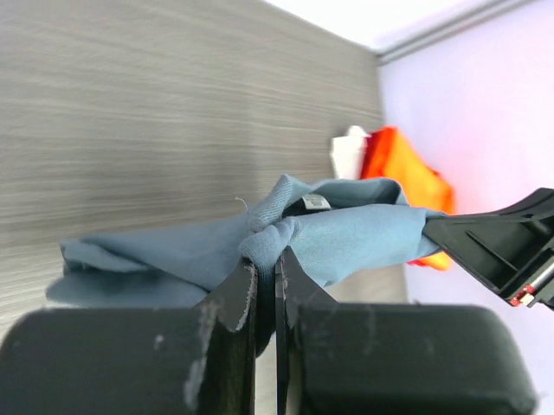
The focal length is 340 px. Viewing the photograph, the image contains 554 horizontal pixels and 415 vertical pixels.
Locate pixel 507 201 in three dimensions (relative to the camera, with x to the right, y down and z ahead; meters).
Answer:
(0.449, -0.017, 0.657)

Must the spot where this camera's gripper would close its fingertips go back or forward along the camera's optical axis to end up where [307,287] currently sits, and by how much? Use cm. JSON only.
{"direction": "back", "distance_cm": 5.5}

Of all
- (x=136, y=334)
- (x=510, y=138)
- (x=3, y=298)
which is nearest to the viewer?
(x=136, y=334)

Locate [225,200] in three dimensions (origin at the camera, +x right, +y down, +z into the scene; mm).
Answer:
(-67, -12, 435)

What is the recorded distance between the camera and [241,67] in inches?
18.75

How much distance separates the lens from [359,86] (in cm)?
69.4

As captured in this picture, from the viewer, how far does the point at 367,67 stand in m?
0.72

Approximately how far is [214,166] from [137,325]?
40.7cm

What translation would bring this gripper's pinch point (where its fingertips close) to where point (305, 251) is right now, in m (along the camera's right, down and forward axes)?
(0.017, 0.003, 0.021)

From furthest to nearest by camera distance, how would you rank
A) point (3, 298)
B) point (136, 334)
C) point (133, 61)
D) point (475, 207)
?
1. point (475, 207)
2. point (133, 61)
3. point (3, 298)
4. point (136, 334)

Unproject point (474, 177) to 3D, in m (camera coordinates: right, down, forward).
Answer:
(0.405, -0.065, 0.694)

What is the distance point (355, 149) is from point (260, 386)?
0.40m

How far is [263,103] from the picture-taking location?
0.50 metres

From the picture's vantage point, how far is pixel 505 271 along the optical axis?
0.27 m

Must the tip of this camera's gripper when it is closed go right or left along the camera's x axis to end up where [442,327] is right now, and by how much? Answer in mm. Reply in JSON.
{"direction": "right", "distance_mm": 19}

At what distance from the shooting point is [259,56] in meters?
0.50

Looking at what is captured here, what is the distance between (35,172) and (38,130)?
0.04 meters

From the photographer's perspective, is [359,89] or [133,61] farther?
[359,89]

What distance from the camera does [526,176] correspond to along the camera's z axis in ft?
2.07

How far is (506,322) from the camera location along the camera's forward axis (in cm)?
66.9

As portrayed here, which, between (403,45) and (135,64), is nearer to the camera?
(135,64)

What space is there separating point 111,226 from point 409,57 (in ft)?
2.40

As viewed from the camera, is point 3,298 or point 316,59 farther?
point 316,59

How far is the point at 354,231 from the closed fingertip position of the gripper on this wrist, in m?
0.07

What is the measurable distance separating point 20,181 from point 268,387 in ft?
1.23

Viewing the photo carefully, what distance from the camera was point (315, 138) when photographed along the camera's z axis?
1.891 ft

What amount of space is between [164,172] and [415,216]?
266mm
